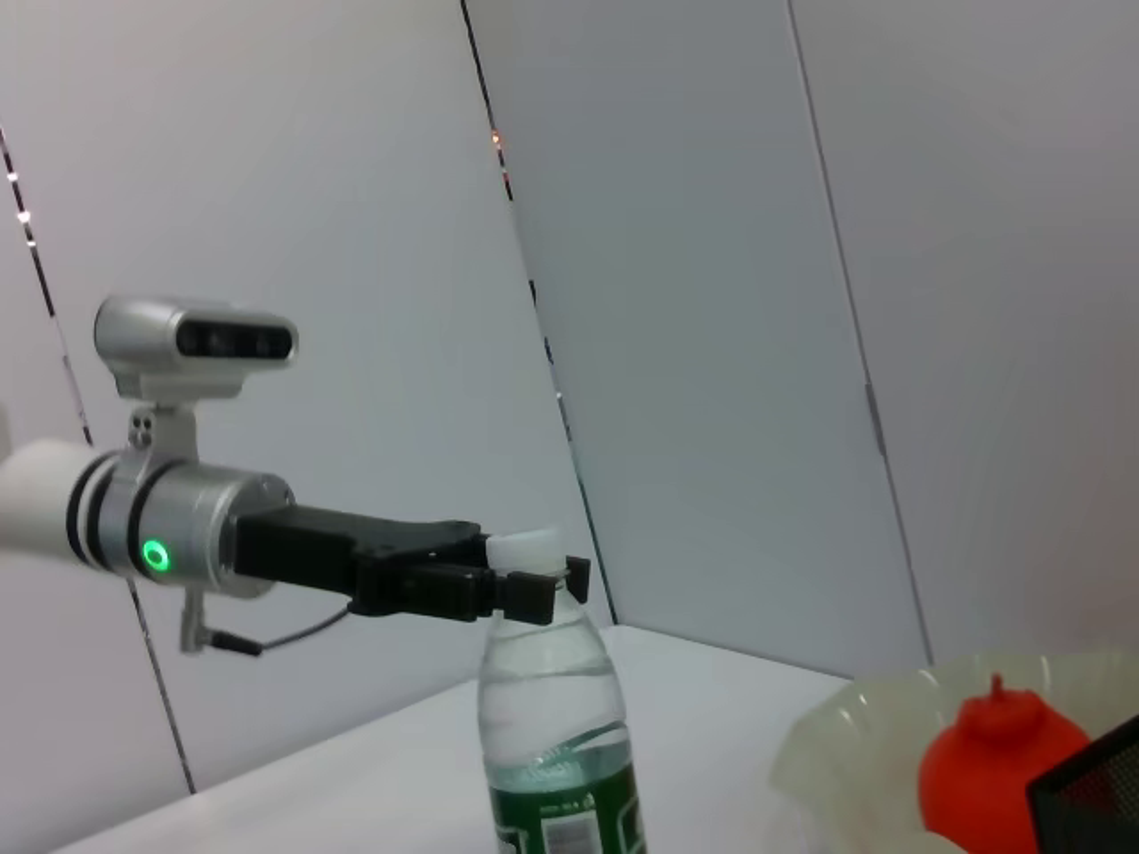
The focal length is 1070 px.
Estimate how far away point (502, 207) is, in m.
1.007
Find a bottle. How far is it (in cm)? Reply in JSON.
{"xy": [552, 703], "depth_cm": 43.9}
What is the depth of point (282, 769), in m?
0.873
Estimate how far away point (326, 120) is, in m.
0.931
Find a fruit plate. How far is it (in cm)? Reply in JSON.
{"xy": [848, 760], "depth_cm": 56.9}
